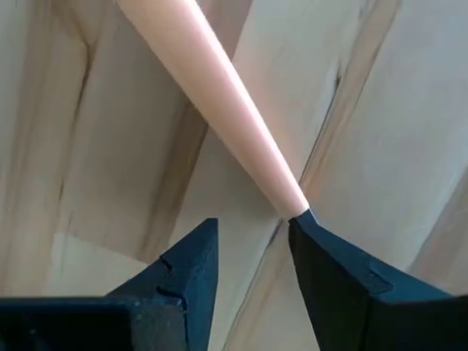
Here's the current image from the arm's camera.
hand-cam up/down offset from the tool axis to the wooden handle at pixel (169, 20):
Up 0.064m
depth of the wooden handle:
0.079m
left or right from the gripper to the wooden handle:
Left
